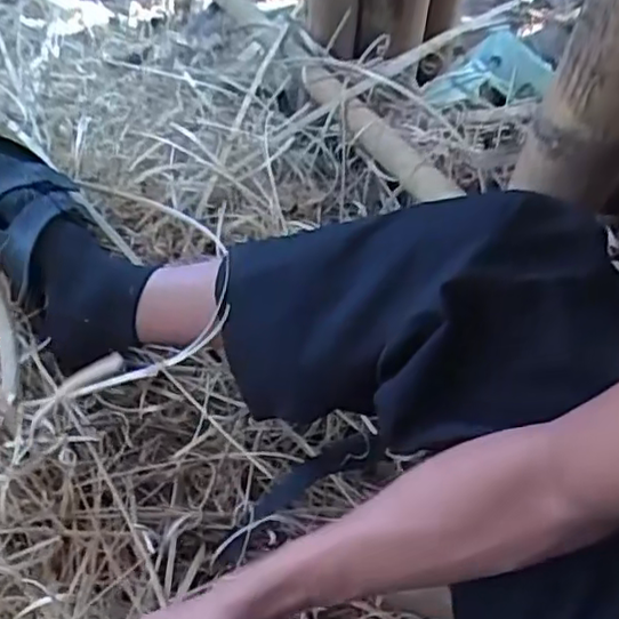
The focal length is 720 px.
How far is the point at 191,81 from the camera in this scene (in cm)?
101.6

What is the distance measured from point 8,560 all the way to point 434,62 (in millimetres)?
880

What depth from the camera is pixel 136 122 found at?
2.911 feet

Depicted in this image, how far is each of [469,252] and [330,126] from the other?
57.6 centimetres

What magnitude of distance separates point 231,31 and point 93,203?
0.53m

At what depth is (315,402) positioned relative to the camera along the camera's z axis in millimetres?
586

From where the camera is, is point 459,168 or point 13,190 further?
point 459,168

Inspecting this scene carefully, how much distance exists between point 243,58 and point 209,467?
2.439ft

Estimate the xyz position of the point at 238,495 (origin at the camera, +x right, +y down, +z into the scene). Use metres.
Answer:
(-0.069, 0.180, 0.675)

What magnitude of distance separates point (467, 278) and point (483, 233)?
0.132ft

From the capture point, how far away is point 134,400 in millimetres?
692

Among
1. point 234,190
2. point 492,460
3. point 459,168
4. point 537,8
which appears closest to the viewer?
point 492,460

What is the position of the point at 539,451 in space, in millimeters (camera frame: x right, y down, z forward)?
(127, 81, 413)

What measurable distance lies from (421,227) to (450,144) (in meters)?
0.44

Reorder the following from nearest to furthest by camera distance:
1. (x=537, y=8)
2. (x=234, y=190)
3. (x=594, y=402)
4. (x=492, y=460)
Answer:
1. (x=594, y=402)
2. (x=492, y=460)
3. (x=234, y=190)
4. (x=537, y=8)

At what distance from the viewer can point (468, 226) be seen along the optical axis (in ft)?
1.68

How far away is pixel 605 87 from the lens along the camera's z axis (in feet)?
2.38

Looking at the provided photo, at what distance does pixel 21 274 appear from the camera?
0.69 metres

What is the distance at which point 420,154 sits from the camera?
934 mm

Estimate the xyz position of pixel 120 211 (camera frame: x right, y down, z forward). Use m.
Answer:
(-0.213, -0.109, 0.801)

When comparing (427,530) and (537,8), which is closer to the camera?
(427,530)

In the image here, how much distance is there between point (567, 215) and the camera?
51.7 cm

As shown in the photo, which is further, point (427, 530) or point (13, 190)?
point (13, 190)
